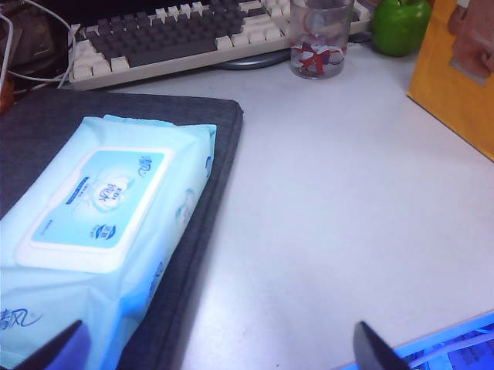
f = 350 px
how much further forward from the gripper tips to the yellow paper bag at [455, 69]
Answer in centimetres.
About 30.1 centimetres along the axis.
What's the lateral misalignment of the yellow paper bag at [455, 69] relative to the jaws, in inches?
Should be 8.2 inches to the right.
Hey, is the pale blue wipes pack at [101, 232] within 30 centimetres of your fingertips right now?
Yes
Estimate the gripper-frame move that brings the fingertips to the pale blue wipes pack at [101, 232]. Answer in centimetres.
You'd move 8.6 centimetres to the left, 5.2 centimetres down and 11.2 centimetres forward.
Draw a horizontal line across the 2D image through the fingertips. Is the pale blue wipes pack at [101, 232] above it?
Yes.
